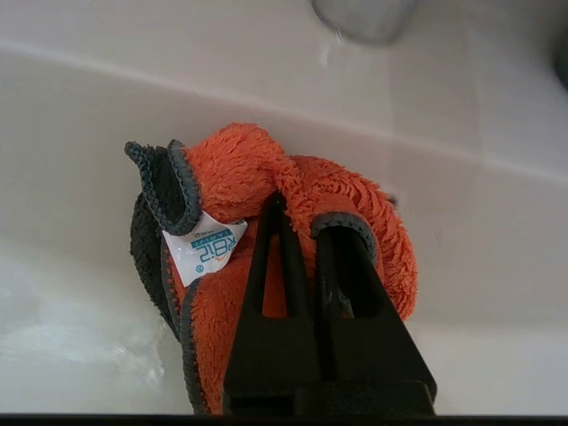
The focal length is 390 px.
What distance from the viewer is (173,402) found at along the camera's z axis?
0.641 feet

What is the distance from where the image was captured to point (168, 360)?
20.4cm

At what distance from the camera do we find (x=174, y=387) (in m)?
0.199

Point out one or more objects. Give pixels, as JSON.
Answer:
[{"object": "towel", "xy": [255, 196]}, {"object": "sink basin", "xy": [6, 196]}]

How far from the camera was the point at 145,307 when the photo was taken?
213mm
